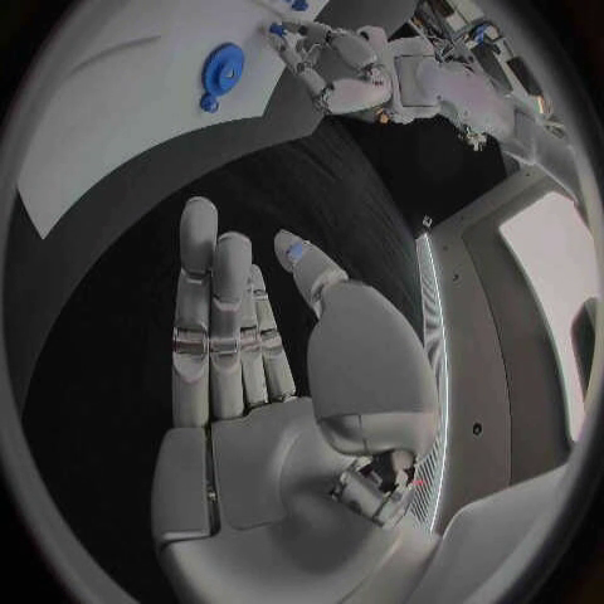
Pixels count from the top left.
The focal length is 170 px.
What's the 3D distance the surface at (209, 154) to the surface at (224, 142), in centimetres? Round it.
4 centimetres

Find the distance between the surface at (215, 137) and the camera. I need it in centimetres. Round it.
22 centimetres

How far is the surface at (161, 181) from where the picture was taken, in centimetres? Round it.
18 centimetres

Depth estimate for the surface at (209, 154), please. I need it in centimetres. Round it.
24 centimetres

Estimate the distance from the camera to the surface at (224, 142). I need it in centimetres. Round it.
25 centimetres

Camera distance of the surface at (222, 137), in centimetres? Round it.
23 centimetres

